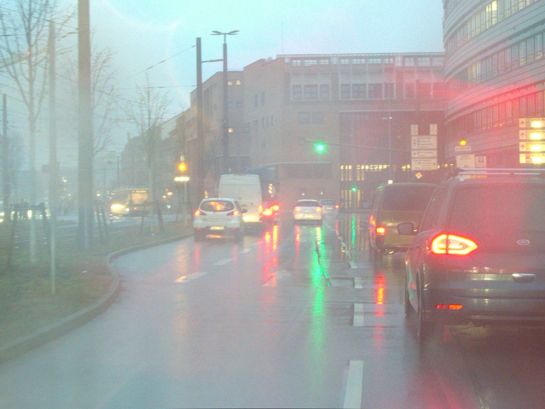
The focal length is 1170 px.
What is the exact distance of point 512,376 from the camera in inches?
421

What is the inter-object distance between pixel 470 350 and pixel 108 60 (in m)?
23.7

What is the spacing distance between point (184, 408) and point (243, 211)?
33.7 meters

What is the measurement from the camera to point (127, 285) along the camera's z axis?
17.6 metres

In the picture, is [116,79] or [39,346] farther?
[116,79]

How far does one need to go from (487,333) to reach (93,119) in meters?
20.7

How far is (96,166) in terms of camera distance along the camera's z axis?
30.1 metres

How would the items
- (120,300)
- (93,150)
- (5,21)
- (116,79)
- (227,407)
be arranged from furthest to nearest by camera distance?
(116,79)
(93,150)
(5,21)
(120,300)
(227,407)

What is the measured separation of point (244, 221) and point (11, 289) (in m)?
23.9

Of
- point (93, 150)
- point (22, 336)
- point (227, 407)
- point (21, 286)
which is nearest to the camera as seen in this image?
point (227, 407)

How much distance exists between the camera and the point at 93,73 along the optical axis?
3003 centimetres

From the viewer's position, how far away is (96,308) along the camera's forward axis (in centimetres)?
1400

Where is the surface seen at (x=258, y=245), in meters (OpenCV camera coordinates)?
(-0.61, 1.71, 48.94)

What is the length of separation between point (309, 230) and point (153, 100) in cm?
2580

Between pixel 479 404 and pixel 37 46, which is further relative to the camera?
pixel 37 46

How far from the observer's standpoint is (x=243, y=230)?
41.5m

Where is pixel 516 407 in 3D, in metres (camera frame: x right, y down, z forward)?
(2.21, 1.83, 10.61)

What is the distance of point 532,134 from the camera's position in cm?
5605

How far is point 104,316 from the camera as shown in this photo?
1401 cm

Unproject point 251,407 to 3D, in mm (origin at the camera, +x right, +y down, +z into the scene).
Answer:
(-146, 1430, 8303)

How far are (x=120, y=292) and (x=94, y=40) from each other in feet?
49.6

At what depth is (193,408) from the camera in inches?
320

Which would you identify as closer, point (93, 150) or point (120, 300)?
point (120, 300)
